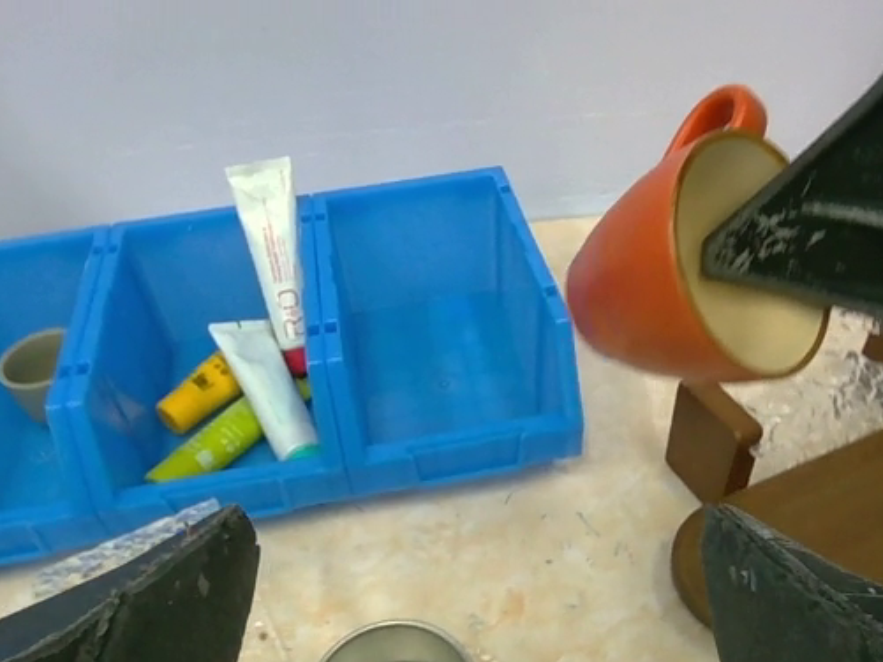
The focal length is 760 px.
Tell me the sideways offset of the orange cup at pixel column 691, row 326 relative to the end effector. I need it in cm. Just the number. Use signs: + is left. -5.0
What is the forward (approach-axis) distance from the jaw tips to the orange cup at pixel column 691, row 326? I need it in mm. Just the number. 50
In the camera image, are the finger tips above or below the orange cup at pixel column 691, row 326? below
